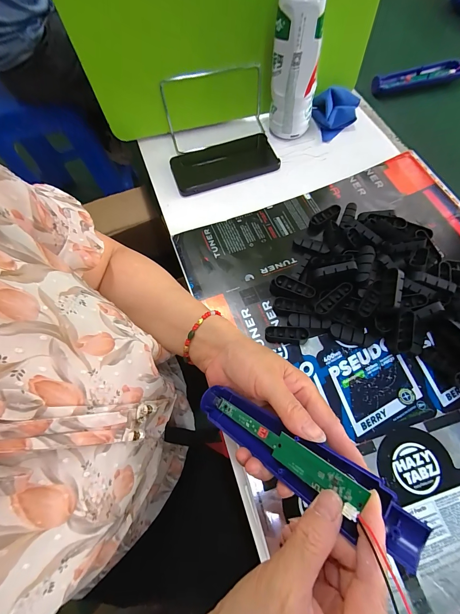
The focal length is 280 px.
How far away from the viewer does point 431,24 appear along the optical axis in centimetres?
62.8

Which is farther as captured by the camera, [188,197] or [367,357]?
[188,197]

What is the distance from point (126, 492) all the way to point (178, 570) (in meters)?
0.25

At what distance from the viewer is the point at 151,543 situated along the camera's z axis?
1.233 feet

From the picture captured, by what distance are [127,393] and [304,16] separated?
1.458 feet

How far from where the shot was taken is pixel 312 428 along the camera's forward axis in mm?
195

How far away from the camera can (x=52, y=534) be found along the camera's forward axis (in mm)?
154

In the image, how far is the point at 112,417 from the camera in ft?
0.66

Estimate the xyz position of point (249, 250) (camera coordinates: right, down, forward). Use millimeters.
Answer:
(27, -74, 372)

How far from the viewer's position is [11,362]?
0.551 ft

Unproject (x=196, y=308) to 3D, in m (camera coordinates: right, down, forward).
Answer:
(-0.034, 0.002, 0.290)

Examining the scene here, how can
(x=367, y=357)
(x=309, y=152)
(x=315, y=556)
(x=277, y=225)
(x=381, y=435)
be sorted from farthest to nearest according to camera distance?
(x=309, y=152) > (x=277, y=225) > (x=367, y=357) > (x=381, y=435) > (x=315, y=556)

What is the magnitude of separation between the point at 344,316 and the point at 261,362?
14.6 centimetres

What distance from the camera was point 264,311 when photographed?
1.089 feet

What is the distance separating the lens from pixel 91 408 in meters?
0.19

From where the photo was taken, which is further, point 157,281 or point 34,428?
point 157,281

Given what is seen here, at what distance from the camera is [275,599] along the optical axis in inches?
5.51

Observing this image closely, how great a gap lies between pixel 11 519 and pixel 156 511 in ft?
0.78

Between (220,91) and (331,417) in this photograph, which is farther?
(220,91)

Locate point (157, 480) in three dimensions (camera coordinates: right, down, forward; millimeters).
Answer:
(-85, 205, 322)

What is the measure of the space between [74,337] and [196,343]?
4.27 inches

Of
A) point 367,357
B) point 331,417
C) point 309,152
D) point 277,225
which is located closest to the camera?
point 331,417

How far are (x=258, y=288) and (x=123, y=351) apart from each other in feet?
0.60
